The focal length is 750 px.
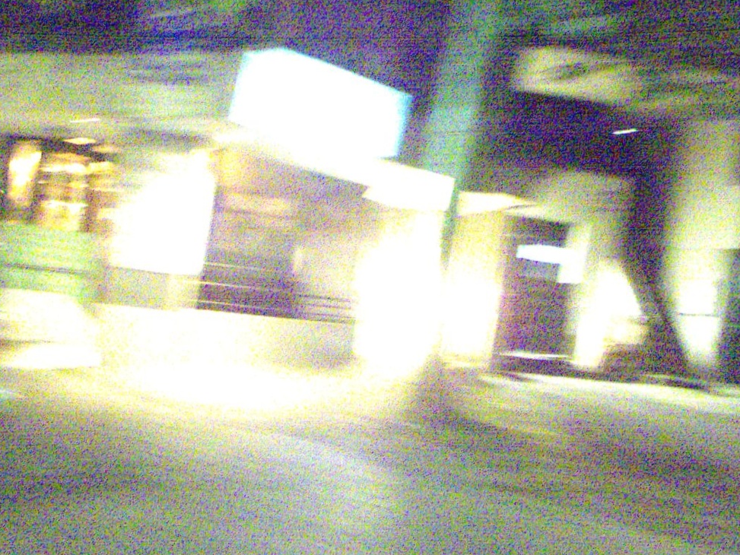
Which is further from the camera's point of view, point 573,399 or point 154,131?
point 573,399

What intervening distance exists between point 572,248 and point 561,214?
0.87m

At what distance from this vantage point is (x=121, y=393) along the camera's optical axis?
7.32 m

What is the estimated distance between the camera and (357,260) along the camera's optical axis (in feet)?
42.5

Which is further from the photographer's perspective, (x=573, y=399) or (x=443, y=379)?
(x=573, y=399)

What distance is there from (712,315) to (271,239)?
8440mm

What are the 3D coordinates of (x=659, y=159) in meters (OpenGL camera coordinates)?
(6.91, 2.74, -18.64)

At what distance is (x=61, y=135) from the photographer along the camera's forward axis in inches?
386

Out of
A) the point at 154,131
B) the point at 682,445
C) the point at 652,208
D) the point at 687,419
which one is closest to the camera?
the point at 154,131

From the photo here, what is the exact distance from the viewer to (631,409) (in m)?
11.2

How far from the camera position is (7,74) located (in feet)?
27.9

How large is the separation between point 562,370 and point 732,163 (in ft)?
16.3

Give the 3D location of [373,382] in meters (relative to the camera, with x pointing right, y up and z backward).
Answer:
(0.03, -1.29, -9.67)

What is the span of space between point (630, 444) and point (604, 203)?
9.07 metres

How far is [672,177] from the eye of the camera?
17.5 m

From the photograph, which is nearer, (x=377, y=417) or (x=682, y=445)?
(x=377, y=417)

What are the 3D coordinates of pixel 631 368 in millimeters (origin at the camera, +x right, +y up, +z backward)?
(4949, -1672, -14663)

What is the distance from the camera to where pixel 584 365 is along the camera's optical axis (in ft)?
54.3

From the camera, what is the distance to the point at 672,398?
13.1 meters

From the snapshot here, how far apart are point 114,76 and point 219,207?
710 cm

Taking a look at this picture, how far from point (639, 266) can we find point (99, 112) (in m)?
13.6

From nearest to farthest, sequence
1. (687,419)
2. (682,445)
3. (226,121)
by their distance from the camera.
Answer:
(226,121) → (682,445) → (687,419)

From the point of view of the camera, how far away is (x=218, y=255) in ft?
47.6
